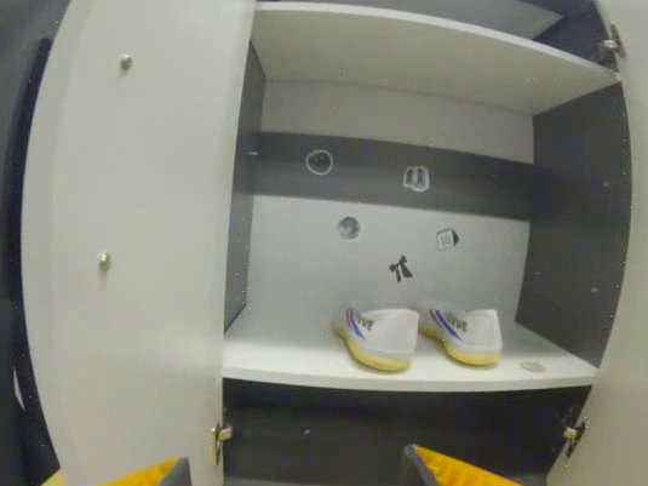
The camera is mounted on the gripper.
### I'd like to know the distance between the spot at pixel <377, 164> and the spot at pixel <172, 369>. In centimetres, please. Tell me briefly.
Roughly 53.9 cm.

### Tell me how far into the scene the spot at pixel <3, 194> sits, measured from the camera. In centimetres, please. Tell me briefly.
The spot at pixel <3, 194> sits about 76.2 cm away.

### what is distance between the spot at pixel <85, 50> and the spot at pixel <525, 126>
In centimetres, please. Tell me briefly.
About 76.3 cm.

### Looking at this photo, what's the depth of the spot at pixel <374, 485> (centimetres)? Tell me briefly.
Its depth is about 47.5 cm.

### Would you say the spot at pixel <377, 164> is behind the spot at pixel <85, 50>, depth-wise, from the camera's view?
yes

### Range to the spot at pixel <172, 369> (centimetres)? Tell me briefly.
Approximately 25.2 cm.

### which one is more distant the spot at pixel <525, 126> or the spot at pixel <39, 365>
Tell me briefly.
It's the spot at pixel <525, 126>.

